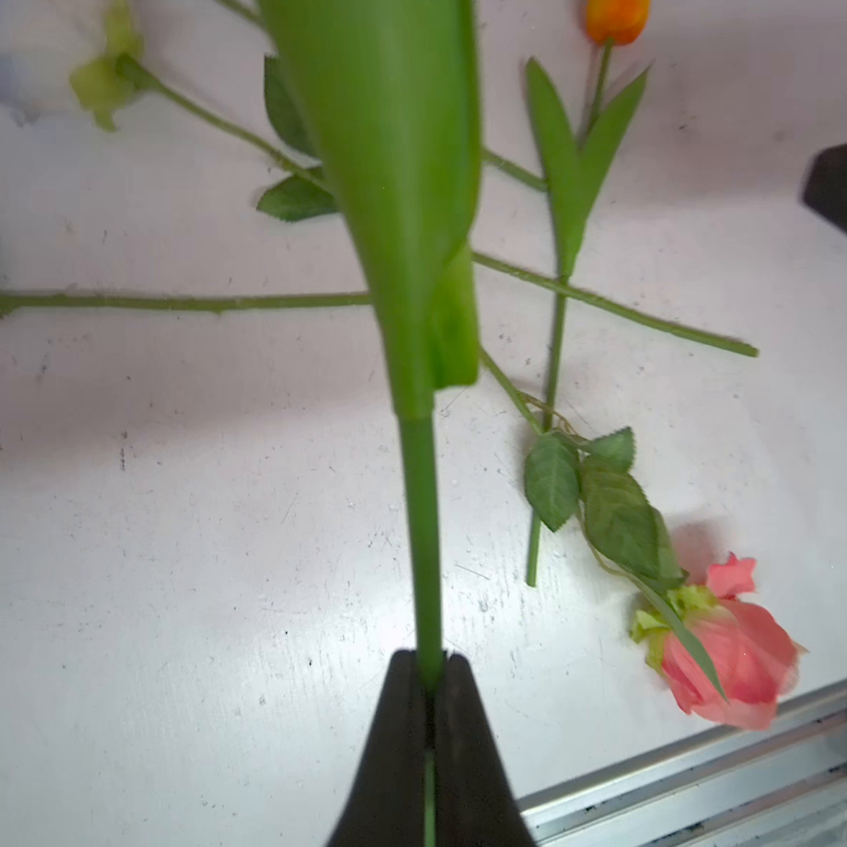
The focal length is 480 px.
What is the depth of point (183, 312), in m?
0.24
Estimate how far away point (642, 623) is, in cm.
27.0
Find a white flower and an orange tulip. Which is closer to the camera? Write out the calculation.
White flower: pixel (38, 41), depth ≈ 18.6 cm
Orange tulip: pixel (619, 16), depth ≈ 26.6 cm
Depths: 18.6 < 26.6
Closer to the camera: white flower
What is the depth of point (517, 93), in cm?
27.4
